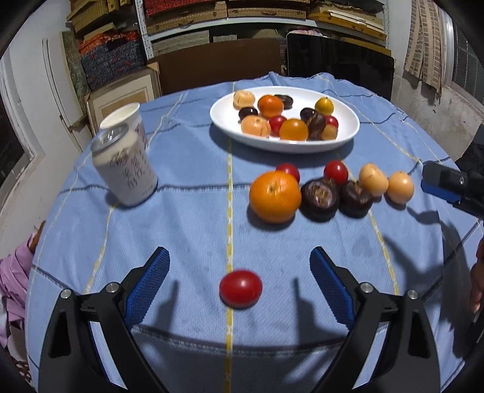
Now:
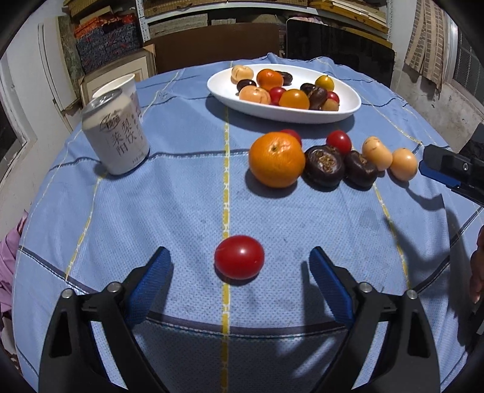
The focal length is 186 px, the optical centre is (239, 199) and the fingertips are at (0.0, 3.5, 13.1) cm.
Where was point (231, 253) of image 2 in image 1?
[234, 284]
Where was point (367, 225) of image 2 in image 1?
[360, 253]
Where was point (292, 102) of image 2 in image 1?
[292, 133]
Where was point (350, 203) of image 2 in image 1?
[344, 233]
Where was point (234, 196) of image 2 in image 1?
[237, 230]
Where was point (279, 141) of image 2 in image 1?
[276, 181]
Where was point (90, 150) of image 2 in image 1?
[100, 179]
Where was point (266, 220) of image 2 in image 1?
[266, 253]
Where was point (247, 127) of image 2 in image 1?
[249, 158]
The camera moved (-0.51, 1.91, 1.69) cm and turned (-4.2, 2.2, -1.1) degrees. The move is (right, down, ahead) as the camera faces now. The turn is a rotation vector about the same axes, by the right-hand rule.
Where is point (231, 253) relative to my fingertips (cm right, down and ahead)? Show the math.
Match in image 1: (234, 284)
Lens distortion: too large to triangulate
Depth ≈ 10.6 cm
Right of the camera = (x - centre x) × depth / focal length = (231 - 239) × 10.6 / 186 = -0.5 cm
Down from the camera = (y - centre y) × depth / focal length = (253 - 199) × 10.6 / 186 = 3.1 cm
From the fingertips = (right, down, depth) - fingertips = (-0.5, 3.1, 10.6) - (0.0, 3.5, 13.1) = (-0.5, -0.4, -2.5) cm
Is that point where the fingertips would close? yes
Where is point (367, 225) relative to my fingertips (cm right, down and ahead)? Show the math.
Match in image 1: (360, 253)
Lens distortion: large, but it mostly cancels out here
Corrected for the turn = (360, 253) rotated by (4.2, -2.2, 1.1) degrees = (347, 240)
Disparity in x = 347 - 367 = -20 px
Pixels from centre = 347 - 239 = 108 px
Depth = (focal length × move right - pixels from centre × move ahead) / disparity = (186 × (-0.51) - 108 × 1.69) / (-20) = (-94.86 - 182.52) / (-20) = -277.38 / (-20) = 13.9 cm
Right of the camera ≈ 11.7 cm
Down from the camera ≈ 2.4 cm
From the fingertips = (right, down, depth) - fingertips = (11.7, 2.4, 13.9) - (0.0, 3.5, 13.1) = (11.7, -1.1, 0.8) cm
Is that point where the fingertips would close? no
